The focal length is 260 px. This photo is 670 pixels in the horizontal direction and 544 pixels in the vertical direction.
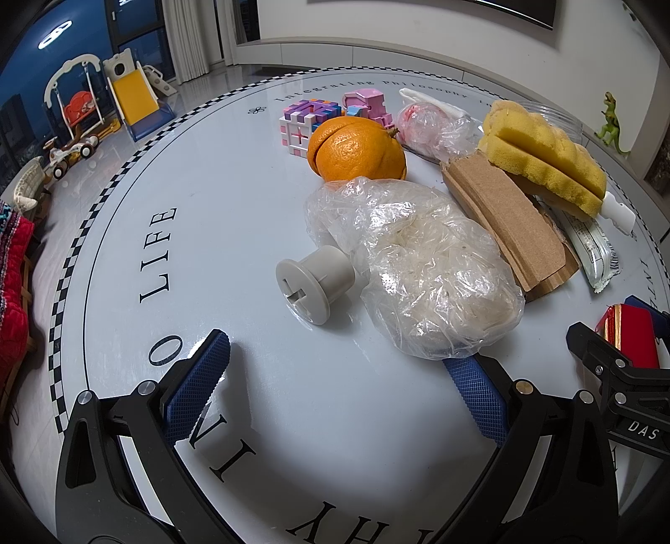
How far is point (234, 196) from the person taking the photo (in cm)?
17.2

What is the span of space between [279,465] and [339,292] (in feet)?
0.26

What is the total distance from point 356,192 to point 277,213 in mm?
71

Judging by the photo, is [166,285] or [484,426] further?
[166,285]

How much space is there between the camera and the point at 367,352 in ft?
0.36

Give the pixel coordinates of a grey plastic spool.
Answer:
(314,285)

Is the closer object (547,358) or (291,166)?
(547,358)

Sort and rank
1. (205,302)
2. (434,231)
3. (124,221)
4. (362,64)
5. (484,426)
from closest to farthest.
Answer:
(484,426), (434,231), (205,302), (124,221), (362,64)

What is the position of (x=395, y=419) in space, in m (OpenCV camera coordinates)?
(0.024, 0.064, 0.093)

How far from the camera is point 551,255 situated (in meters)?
0.09

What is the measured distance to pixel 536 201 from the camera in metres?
0.14

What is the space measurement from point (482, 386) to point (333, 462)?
0.07 meters

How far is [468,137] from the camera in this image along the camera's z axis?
0.505 feet

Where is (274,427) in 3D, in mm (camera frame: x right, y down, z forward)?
(-26, 67, 91)

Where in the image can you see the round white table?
[235,209]

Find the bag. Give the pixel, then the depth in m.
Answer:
(423, 268), 0.088 m

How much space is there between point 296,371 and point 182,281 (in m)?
0.08

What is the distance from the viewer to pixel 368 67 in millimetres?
407

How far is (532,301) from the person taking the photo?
4.81 inches

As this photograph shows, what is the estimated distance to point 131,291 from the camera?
12.6 centimetres
